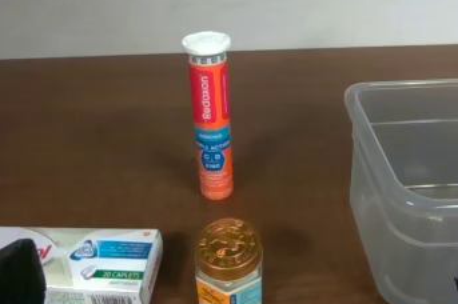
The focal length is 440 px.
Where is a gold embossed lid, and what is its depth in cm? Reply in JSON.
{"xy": [230, 254], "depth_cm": 24.5}
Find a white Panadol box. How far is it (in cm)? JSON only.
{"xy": [99, 262], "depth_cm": 26.6}
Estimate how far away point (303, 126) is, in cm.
45.3
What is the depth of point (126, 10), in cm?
58.9
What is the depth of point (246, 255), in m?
0.245
